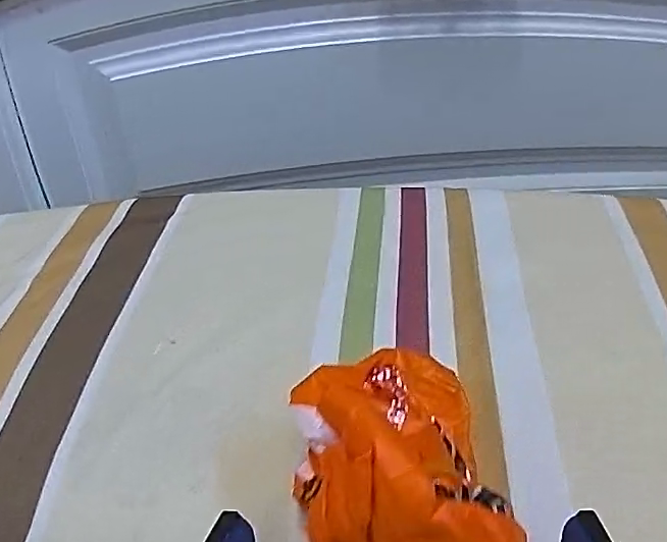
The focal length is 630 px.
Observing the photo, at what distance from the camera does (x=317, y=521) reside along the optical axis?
0.433 ft

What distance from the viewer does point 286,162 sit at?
1.824ft

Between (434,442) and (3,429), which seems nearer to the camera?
(434,442)

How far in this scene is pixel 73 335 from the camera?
0.813ft

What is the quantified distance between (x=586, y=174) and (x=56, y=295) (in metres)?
0.496

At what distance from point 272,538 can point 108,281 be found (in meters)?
0.159

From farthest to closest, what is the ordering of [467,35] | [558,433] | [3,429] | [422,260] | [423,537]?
[467,35]
[422,260]
[3,429]
[558,433]
[423,537]

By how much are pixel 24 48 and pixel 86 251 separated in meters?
0.296

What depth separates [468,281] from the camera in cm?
24.7

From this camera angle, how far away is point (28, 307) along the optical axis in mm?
270

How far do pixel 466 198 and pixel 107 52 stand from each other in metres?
0.358

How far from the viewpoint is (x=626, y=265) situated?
0.815 ft

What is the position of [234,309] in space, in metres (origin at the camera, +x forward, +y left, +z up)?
(0.250, 0.040, -0.015)

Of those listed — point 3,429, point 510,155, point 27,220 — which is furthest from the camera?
point 510,155

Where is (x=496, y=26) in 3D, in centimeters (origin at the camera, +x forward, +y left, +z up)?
(49.7, -13.1, 21.2)

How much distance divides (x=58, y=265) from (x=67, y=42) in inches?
11.26

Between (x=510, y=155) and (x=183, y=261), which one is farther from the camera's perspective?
(x=510, y=155)

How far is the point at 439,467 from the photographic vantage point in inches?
4.98

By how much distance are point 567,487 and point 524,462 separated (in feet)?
0.050

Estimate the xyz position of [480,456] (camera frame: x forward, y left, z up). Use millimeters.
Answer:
(177, -43, -55)

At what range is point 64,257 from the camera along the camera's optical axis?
0.302 m

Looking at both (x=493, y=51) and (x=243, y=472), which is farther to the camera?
(x=493, y=51)

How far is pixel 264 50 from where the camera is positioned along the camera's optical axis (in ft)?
1.648
